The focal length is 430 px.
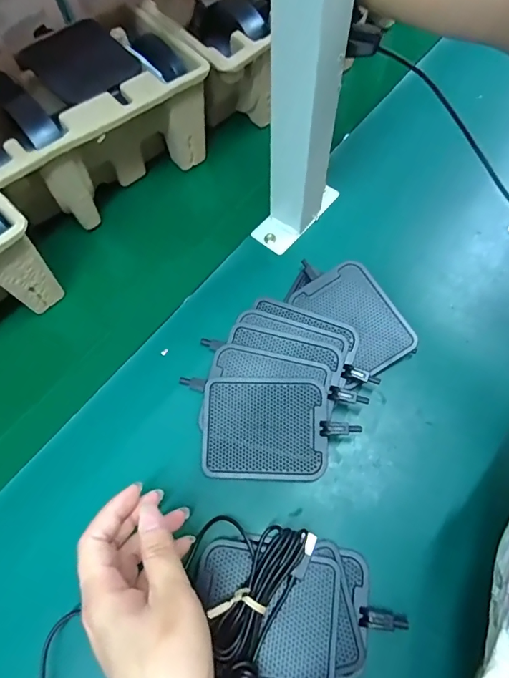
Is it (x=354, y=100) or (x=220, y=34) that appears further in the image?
(x=354, y=100)

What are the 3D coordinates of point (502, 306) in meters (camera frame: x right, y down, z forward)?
(0.235, -0.030, 0.404)

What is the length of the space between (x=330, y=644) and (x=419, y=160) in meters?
0.46

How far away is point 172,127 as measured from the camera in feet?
1.40

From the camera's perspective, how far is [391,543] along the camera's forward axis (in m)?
0.32

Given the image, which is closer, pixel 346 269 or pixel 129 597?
pixel 129 597

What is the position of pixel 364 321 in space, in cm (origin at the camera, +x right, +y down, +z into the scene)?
(9.7, -1.5, 37.5)

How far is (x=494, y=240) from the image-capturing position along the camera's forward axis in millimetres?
424

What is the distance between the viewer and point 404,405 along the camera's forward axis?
14.47 inches

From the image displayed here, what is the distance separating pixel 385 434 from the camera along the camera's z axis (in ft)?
1.16

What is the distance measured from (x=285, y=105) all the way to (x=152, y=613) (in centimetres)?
34.1

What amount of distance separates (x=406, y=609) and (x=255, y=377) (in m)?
0.20

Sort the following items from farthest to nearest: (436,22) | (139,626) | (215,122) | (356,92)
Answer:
(356,92), (215,122), (436,22), (139,626)

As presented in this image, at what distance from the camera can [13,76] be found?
397mm

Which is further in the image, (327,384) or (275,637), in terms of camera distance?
(327,384)

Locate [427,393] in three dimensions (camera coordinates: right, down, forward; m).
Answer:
(0.152, 0.048, 0.375)

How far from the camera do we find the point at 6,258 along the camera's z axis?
33.6 centimetres

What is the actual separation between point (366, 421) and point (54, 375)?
316 mm

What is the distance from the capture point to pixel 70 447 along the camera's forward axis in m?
0.36

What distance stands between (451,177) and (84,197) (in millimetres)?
377

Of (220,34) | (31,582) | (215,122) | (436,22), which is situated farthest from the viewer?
(215,122)

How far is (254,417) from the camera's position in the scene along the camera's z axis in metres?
0.35

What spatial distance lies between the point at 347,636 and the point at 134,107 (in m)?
0.44
